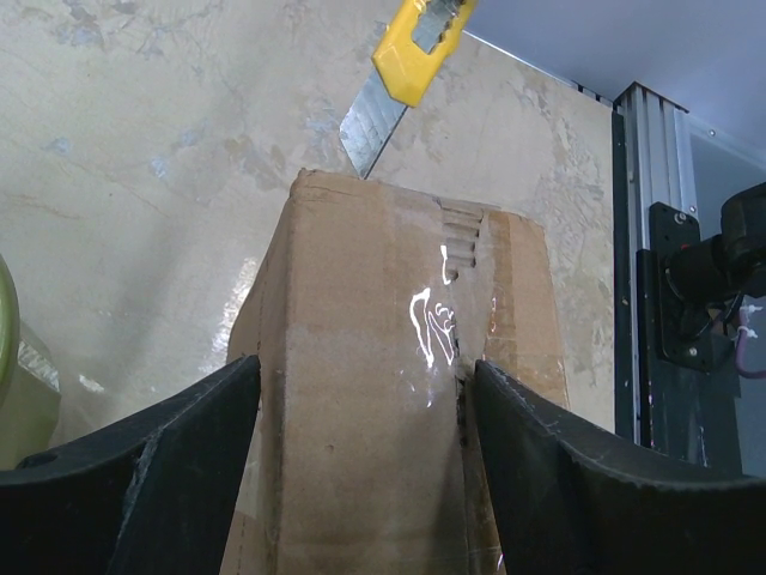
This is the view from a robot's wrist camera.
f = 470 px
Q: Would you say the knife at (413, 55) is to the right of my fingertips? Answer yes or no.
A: yes
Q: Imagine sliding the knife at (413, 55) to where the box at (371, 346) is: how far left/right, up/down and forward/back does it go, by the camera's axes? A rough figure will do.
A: 1 centimeter to the left, 10 centimeters down, 1 centimeter back
